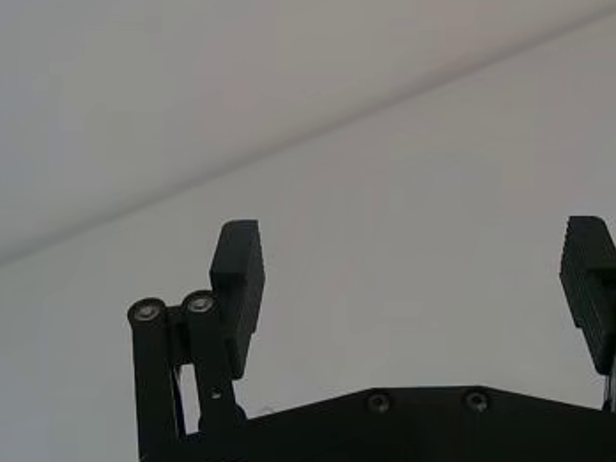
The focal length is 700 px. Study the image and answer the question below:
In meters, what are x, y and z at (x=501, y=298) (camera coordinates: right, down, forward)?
(0.092, 0.032, 0.329)

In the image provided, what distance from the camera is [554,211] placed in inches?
14.16

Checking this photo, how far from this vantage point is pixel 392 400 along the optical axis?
0.12 metres

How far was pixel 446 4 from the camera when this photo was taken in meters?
0.48

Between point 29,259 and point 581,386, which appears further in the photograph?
point 29,259

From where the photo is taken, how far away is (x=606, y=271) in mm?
159

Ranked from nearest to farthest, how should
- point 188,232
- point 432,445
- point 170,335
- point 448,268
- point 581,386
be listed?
point 432,445 → point 170,335 → point 581,386 → point 448,268 → point 188,232

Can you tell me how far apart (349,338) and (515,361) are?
0.08m

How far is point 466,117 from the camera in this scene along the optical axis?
18.18 inches

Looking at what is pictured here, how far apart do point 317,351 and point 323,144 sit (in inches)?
7.72

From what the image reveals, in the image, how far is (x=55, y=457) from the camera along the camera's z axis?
0.34 meters

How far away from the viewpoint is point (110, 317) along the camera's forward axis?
16.30 inches

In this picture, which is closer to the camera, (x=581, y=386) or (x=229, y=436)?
(x=229, y=436)

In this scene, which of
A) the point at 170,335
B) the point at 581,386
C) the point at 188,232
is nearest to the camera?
the point at 170,335

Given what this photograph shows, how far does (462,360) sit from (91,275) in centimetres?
24.7

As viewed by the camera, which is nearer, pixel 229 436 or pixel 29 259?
pixel 229 436

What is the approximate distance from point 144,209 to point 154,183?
0.02 meters

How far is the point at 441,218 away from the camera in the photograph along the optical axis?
1.266ft

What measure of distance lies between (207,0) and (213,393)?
13.49 inches

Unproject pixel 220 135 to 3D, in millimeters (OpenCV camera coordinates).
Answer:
(-60, -67, 489)

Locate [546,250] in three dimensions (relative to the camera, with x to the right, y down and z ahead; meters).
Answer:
(0.120, 0.010, 0.344)

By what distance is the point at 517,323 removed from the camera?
316 millimetres
